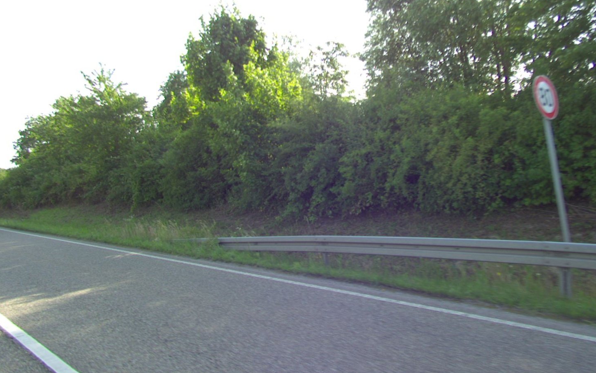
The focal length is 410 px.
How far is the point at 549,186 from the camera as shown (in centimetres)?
865

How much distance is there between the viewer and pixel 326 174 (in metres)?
12.1

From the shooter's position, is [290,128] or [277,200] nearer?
[290,128]

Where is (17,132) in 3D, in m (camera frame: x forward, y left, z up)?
(68.57, 45.46, 8.50)

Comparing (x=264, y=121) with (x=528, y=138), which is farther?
(x=264, y=121)

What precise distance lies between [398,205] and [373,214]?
744 mm

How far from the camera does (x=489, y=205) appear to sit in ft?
30.2

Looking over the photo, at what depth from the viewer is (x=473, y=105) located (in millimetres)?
9560

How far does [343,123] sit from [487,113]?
3773 millimetres

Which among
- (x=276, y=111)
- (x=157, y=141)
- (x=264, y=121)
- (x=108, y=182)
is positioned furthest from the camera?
(x=108, y=182)

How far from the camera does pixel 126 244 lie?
12303 millimetres

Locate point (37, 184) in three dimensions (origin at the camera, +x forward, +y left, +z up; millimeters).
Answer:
(31906, 19746, 177)

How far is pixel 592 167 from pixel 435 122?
142 inches

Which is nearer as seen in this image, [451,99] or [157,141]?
[451,99]

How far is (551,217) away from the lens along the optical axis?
8731 mm

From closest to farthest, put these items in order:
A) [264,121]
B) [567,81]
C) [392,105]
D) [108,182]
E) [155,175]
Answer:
[567,81] < [392,105] < [264,121] < [155,175] < [108,182]

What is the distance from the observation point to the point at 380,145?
10.6m

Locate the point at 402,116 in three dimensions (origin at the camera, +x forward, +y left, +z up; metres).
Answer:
(11.41, -2.95, 1.90)

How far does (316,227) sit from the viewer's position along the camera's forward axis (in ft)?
39.1

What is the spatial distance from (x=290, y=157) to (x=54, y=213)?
21.4m

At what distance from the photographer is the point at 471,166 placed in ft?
29.8

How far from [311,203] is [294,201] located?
2.24 ft

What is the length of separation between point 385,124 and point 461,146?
8.63 ft
